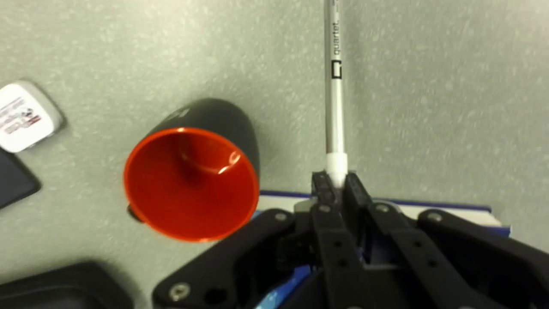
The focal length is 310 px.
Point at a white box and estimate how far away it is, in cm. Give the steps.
Position in the image: (28, 116)
Edge pixels: (31, 83), (31, 146)
Span in the image = 146 - 83 = 63 px
Physical span ≈ 5.4 cm
Depth = focal length · physical span / span in the image = 310 · 5.4 / 63 = 26.6 cm
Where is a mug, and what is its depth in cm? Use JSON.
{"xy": [193, 185], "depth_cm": 27.1}
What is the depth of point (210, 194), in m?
0.269
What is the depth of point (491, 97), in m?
0.265
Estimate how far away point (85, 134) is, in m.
0.283
